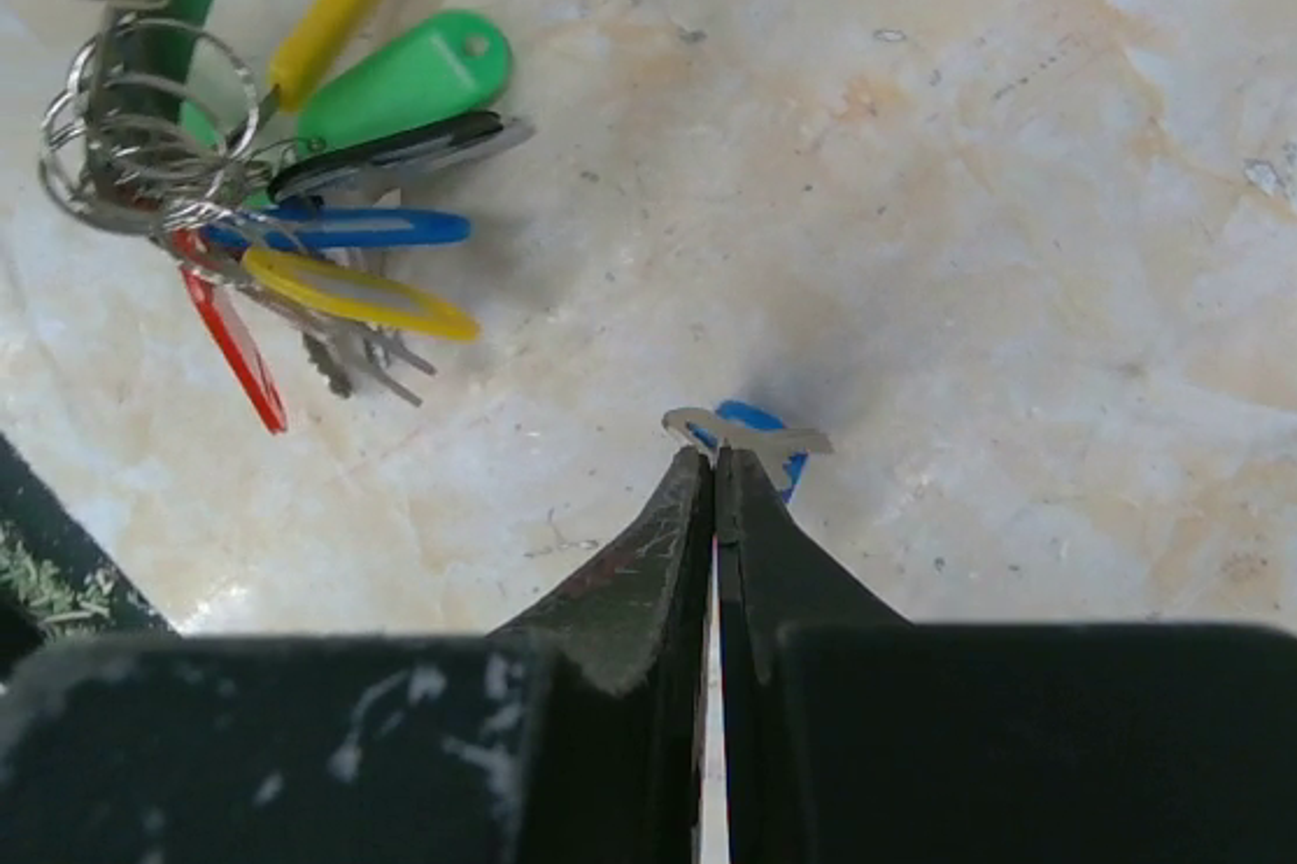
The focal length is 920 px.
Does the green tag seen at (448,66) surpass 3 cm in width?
No
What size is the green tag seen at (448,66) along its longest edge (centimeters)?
Around 4.8 cm, longest side.
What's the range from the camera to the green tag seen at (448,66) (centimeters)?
19.5 cm.
